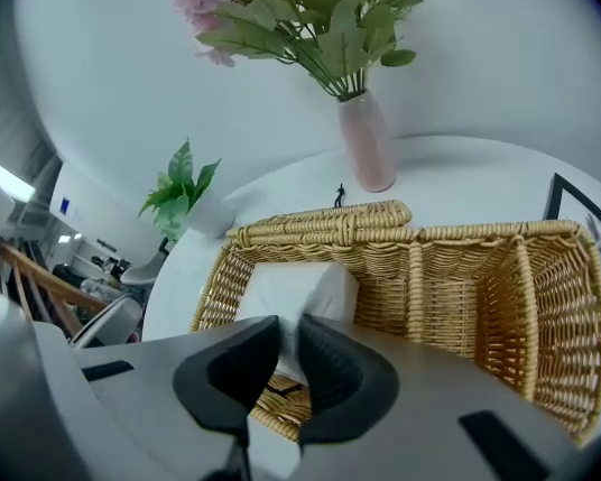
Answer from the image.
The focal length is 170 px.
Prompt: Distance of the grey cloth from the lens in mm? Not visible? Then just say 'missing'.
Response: missing

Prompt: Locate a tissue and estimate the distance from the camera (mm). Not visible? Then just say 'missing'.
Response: (302, 289), 114 mm

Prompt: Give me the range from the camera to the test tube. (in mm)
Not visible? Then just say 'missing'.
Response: missing

